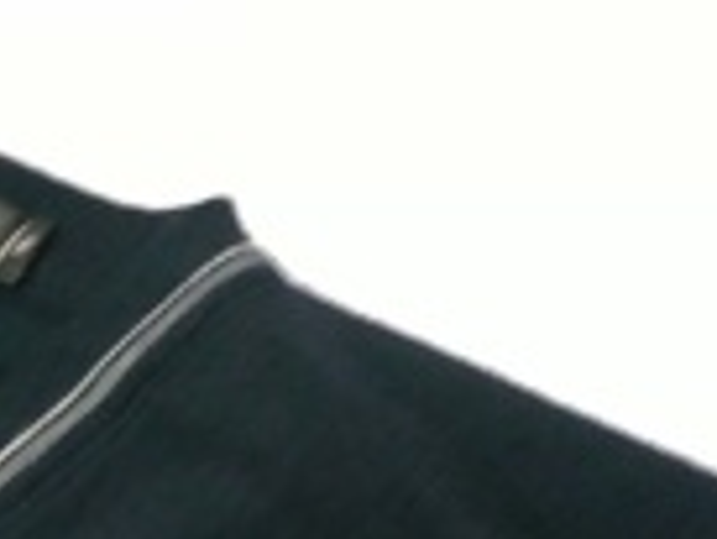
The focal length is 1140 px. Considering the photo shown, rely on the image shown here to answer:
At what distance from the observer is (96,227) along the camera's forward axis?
10.10 inches

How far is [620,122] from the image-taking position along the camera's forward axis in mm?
271

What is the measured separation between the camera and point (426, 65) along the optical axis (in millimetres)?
296

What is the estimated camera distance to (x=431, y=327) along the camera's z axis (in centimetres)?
23.3

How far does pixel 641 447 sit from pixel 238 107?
14.8 cm

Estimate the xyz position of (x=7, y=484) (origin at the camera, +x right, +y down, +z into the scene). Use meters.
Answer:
(-0.066, 0.041, 0.211)

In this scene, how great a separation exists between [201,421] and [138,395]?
0.015 m

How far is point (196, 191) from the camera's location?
0.896ft

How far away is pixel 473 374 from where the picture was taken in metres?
0.211

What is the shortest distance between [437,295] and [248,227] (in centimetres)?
4.9

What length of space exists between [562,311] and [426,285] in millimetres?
29

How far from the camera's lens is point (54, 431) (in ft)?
0.717

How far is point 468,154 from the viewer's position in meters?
0.270

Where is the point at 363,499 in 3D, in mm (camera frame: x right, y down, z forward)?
(1, 40, 197)

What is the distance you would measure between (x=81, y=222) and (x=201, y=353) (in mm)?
54

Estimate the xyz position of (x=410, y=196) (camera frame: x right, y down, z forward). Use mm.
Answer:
(12, -16, 262)

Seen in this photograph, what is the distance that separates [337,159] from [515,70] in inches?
2.08

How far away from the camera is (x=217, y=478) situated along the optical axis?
20.6cm
